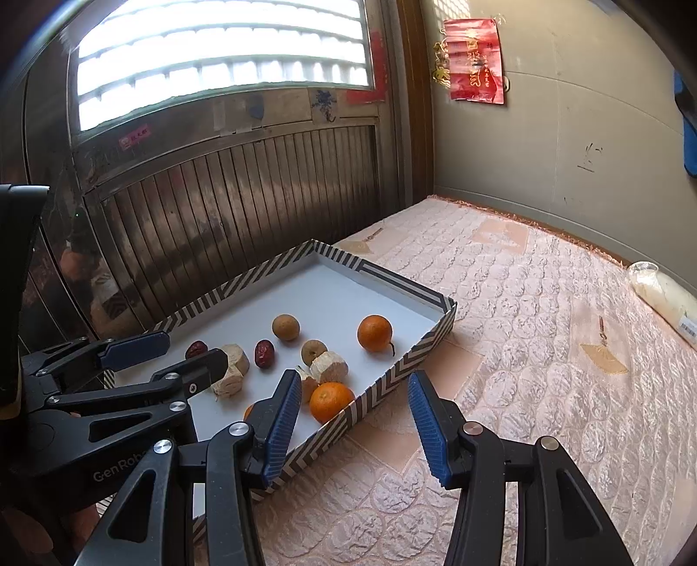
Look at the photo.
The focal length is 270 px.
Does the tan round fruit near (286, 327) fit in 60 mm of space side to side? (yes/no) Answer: yes
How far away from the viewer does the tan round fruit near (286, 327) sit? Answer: That's 254 mm.
